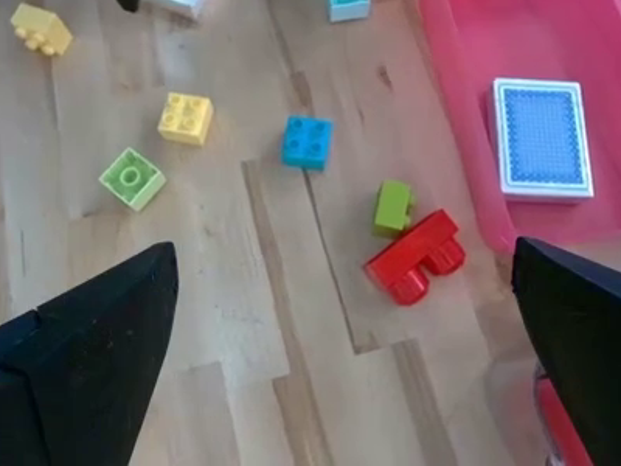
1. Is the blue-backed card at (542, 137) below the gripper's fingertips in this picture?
no
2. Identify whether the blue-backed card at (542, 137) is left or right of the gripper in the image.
right
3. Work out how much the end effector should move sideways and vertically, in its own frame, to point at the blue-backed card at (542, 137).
6.2 inches right / 1.7 inches down
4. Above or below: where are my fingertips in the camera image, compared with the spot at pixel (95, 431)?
above
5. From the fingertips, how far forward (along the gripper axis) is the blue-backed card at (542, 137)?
10.1 inches
